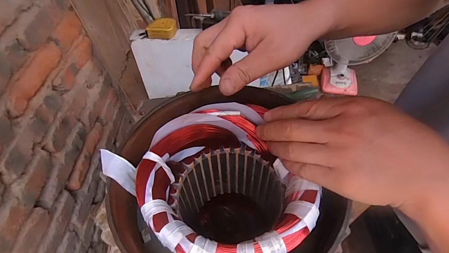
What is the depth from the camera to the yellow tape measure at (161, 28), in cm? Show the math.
Opposite edges: (145, 28), (177, 28)
Real span across the line of sight ~ 8.4 cm
Apparent span = 177 - 145 = 32 px
Focal length ~ 250 px
Distance = focal length * real span / apparent span = 250 * 8.4 / 32 = 65.6 cm
